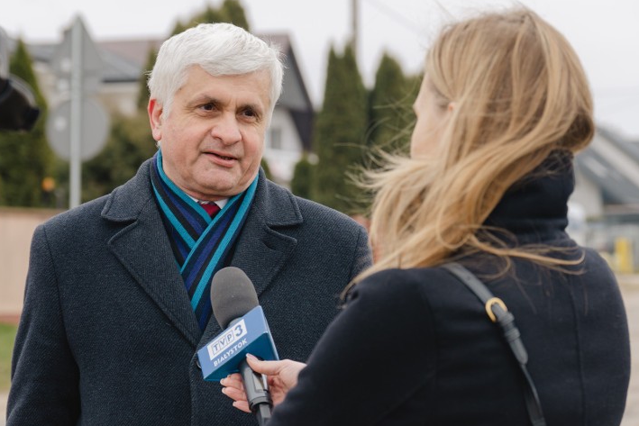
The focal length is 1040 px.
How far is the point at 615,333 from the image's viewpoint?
1870mm

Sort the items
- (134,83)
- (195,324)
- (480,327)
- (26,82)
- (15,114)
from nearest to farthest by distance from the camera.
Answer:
(480,327) → (195,324) → (15,114) → (26,82) → (134,83)

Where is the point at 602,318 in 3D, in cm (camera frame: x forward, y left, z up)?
(184, -50, -19)

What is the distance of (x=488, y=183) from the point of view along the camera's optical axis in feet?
5.74

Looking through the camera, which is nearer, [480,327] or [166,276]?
[480,327]

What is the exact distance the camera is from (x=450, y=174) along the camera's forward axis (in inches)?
69.5

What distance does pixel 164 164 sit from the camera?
2806mm

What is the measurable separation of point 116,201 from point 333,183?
19065 millimetres

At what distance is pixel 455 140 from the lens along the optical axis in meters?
1.79

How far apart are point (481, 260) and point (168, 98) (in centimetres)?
129

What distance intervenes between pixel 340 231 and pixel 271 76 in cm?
46

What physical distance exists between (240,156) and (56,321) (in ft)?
2.10

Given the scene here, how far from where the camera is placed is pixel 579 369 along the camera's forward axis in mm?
1758

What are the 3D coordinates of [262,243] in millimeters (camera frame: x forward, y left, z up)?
(2715, 149, -80)

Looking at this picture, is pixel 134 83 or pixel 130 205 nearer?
pixel 130 205

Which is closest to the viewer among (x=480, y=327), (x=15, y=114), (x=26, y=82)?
(x=480, y=327)

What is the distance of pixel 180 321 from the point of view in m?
2.56

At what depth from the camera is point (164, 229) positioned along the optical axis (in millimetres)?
2717

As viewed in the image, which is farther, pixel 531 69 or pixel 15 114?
pixel 15 114

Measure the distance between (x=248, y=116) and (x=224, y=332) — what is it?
91 centimetres

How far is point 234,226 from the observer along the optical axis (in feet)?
8.96

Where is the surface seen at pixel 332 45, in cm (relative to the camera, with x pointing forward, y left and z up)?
(2378, -29, 385)

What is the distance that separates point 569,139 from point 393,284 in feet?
1.45
